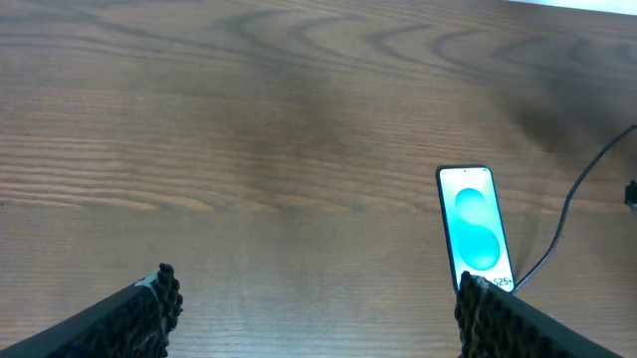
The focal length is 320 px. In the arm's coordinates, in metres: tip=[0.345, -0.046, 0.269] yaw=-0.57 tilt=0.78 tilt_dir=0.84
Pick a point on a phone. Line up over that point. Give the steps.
Phone: pixel (472, 218)
Going straight down, the gripper lands at: (280, 285)
Gap right in the picture ≈ 0.233 m
Gap up in the picture ≈ 0.082 m
Picture right, in the arm's axes = (cos(yaw), sin(yaw)) = (cos(-0.57), sin(-0.57)) = (0.842, -0.540)
Picture up, in the arm's axes = (-sin(yaw), cos(yaw)) = (0.540, 0.842)
Move = gap right × picture right + gap up × picture up = 0.233 × (0.842, -0.540) + 0.082 × (0.540, 0.842) = (0.240, -0.057) m
Target = tip + move = (0.345, -0.046) + (0.240, -0.057) = (0.585, -0.103) m
Length of the move = √(0.240² + (-0.057)²) = 0.247 m
Lined up to begin with (within 0.02 m)? 0.247 ≥ 0.02, so no
